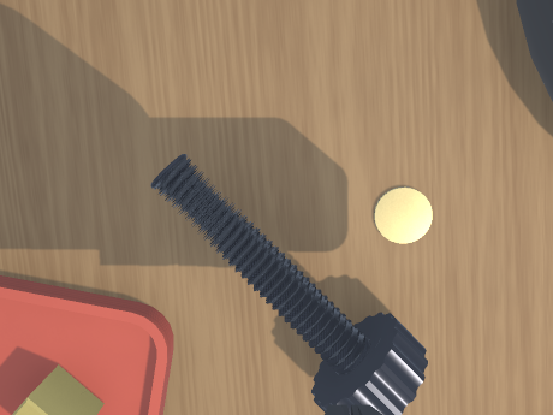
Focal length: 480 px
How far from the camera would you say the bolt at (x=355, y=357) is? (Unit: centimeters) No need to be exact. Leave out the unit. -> 19
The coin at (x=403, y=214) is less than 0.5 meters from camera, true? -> yes
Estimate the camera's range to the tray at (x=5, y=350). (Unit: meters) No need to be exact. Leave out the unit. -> 0.23
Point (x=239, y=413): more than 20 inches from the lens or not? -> no
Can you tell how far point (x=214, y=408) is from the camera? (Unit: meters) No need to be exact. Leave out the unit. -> 0.24
